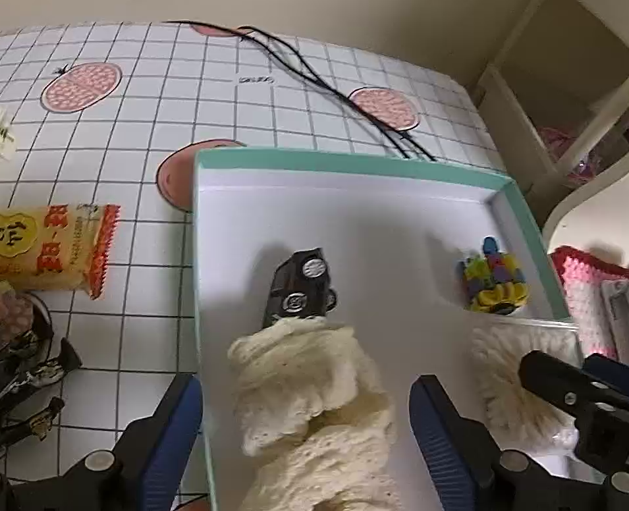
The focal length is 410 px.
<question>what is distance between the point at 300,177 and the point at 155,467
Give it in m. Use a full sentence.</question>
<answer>Measured in 3D, the distance from the point at 300,177 to the point at 155,467 is 0.196 metres.</answer>
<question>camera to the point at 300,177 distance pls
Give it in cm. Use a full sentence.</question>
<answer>The distance between the lens and the point at 300,177 is 24.4 centimetres.</answer>
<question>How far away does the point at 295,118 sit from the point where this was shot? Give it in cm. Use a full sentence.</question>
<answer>The range from the camera to the point at 295,118 is 29.4 centimetres.</answer>
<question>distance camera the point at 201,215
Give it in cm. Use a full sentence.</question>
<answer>The camera sees the point at 201,215 at a depth of 22.1 centimetres.</answer>
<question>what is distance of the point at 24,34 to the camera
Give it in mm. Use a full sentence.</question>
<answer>In this image, the depth of the point at 24,34 is roughly 280 millimetres.</answer>
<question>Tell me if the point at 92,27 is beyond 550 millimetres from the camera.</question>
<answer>No</answer>
